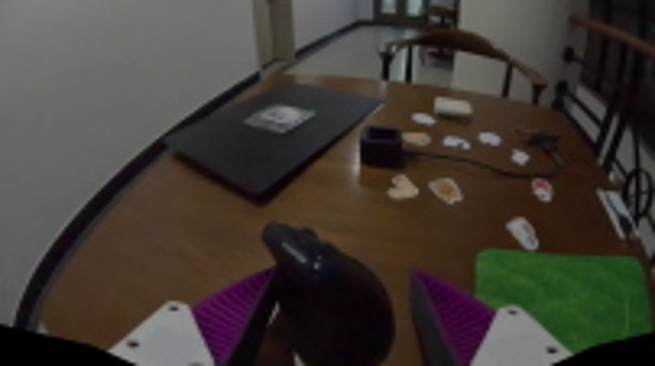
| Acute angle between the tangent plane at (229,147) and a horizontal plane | 0 deg |
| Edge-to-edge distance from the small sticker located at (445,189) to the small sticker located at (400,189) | 0.7 inches |
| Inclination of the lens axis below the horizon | 38 deg |
